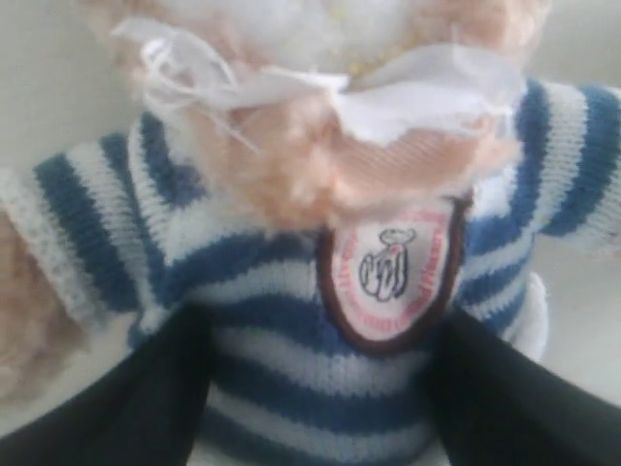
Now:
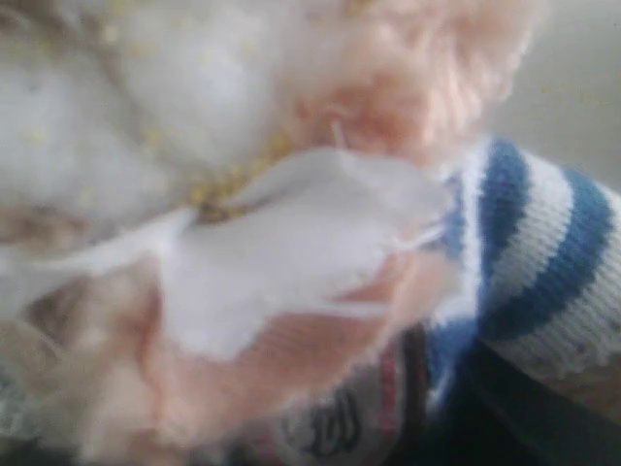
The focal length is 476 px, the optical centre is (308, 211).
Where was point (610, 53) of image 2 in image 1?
[619, 53]
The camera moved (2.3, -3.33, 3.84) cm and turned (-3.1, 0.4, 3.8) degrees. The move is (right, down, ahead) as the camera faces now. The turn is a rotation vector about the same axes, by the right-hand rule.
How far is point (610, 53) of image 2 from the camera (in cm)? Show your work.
Same point in image 1: (619, 53)
Lens distortion: small
Without the rotation = (619, 53) rotated by (3.1, -0.4, -3.8) degrees = (609, 4)
Shift in y = 4 - 53 = -49 px
Pixels from centre = 4 - 211 = -207 px
Depth = (focal length * move down - pixels from centre * move ahead) / shift = (476 * (-3.33) - (-207) * 3.84) / (-49) = (-1585.08 - (-794.88)) / (-49) = -790.2 / (-49) = 16.1 cm
